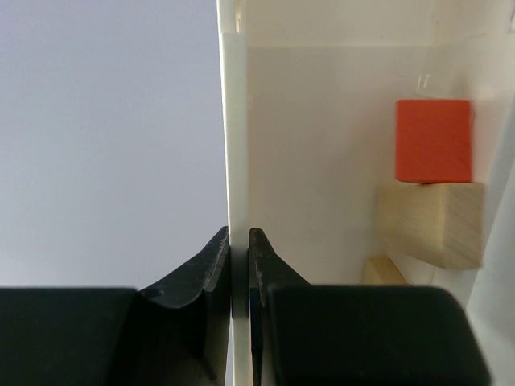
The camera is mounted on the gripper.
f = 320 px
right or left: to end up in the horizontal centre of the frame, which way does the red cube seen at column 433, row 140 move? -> left
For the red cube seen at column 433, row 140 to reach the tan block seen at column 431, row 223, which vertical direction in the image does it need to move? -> down
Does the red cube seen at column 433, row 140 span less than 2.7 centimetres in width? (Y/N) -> N
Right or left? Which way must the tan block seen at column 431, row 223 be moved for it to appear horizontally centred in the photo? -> left
